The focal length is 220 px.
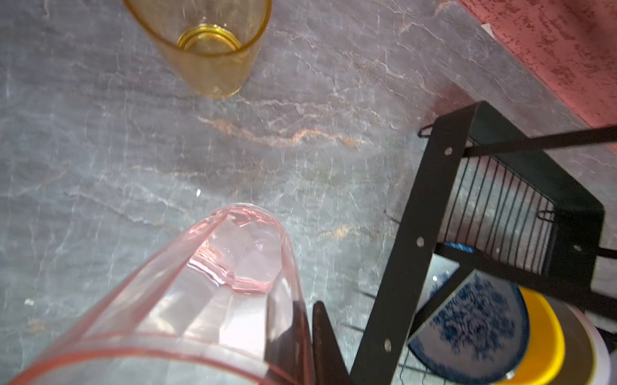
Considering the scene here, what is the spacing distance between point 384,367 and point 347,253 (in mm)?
102

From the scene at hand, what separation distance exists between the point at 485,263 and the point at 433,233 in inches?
1.87

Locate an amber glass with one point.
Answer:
[206, 50]

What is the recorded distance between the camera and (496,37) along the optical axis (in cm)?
34.0

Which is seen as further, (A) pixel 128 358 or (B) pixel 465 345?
(B) pixel 465 345

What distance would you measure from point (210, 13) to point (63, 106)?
0.146m

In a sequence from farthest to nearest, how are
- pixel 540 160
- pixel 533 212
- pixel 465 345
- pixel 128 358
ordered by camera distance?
pixel 533 212
pixel 540 160
pixel 465 345
pixel 128 358

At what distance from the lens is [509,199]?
34.2 centimetres

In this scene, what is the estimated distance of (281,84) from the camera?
9.11 inches

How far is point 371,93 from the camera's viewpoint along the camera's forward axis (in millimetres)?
266

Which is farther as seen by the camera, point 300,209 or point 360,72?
point 360,72

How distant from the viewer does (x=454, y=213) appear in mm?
304

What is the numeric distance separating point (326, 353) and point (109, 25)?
0.278m

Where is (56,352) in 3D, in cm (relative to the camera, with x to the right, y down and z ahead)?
(-19.0, 11.5, 16.4)

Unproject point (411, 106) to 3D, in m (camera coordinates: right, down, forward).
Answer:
(0.139, -0.105, 0.285)

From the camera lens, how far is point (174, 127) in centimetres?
20.1

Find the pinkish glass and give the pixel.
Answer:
[234, 266]

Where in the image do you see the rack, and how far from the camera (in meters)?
(417, 233), 0.221 meters

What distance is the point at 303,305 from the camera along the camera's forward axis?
8.73 inches

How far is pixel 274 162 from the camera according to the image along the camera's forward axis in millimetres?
229
